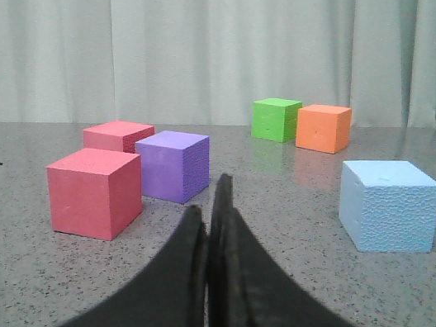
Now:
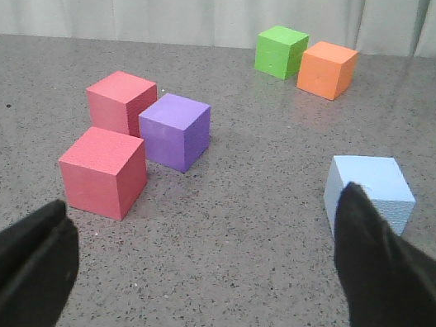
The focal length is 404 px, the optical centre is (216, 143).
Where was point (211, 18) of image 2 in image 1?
[208, 98]
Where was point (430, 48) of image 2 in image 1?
[422, 118]
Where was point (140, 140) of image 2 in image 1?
[136, 155]
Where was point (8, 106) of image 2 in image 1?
[0, 163]
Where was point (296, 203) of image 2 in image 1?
[310, 223]
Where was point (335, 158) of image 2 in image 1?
[345, 162]
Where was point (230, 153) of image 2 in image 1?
[233, 189]
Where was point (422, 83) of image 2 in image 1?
[421, 142]
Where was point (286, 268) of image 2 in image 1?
[307, 274]
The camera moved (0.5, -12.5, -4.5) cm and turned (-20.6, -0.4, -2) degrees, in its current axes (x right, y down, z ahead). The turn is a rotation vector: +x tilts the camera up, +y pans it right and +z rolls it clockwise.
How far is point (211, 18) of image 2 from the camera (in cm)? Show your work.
Match in image 1: (208, 98)
Lens distortion: small
Without the rotation = (208, 98) rotated by (20.6, 0.4, 2) degrees = (215, -63)
Shift in y = -63 − 18 = -81 px
Pixels from centre = -63 − 143 = -206 px
Depth = (focal length × move down − pixels from centre × move ahead) / shift = (404 × (-12.5) − (-206) × (-4.5)) / (-81) = (-5050 − 927) / (-81) = -5977 / (-81) = 73.8 cm
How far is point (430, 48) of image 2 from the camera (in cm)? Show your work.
Match in image 1: (422, 118)
Lens distortion: small
Without the rotation = (422, 118) rotated by (20.6, 0.4, 2) degrees = (448, -30)
Shift in y = -30 − 48 = -78 px
Pixels from centre = -30 − 143 = -173 px
Depth = (focal length × move down − pixels from centre × move ahead) / shift = (404 × (-12.5) − (-173) × (-4.5)) / (-78) = (-5050 − 778.5) / (-78) = -5828.5 / (-78) = 74.7 cm
